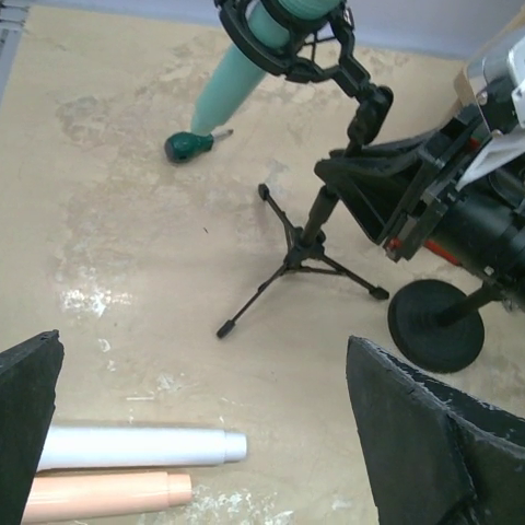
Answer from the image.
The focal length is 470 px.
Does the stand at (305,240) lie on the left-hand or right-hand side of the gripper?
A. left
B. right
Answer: B
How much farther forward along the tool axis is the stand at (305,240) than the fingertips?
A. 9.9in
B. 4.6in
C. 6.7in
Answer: A
